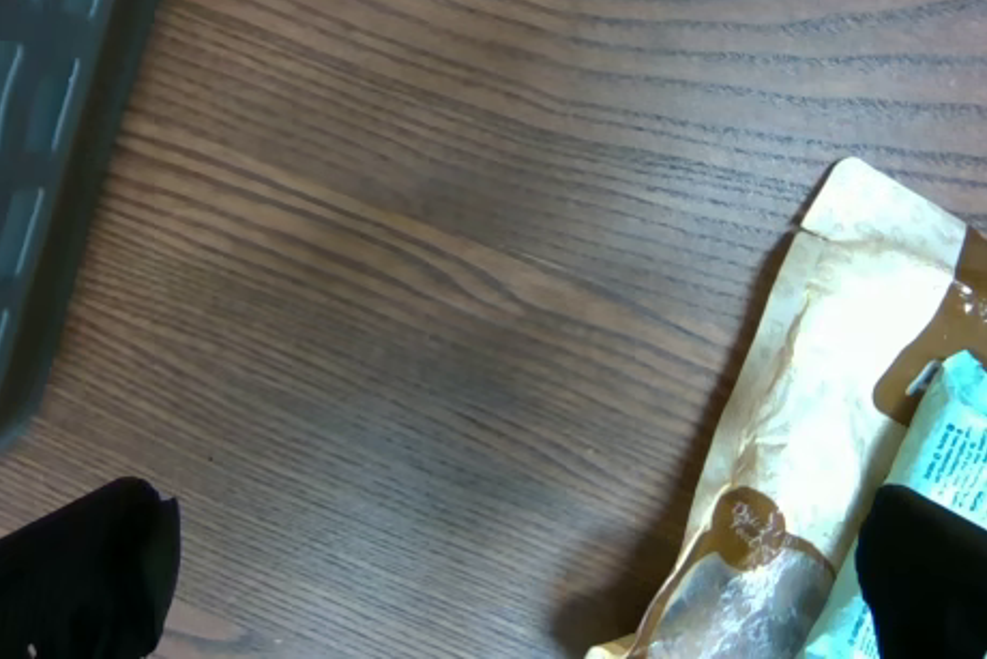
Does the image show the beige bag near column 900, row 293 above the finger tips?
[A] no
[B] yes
[B]

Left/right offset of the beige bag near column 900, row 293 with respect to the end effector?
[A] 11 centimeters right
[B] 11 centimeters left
[A]

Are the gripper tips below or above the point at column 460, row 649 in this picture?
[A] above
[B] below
[A]

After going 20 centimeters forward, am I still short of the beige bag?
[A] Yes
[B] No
[B]

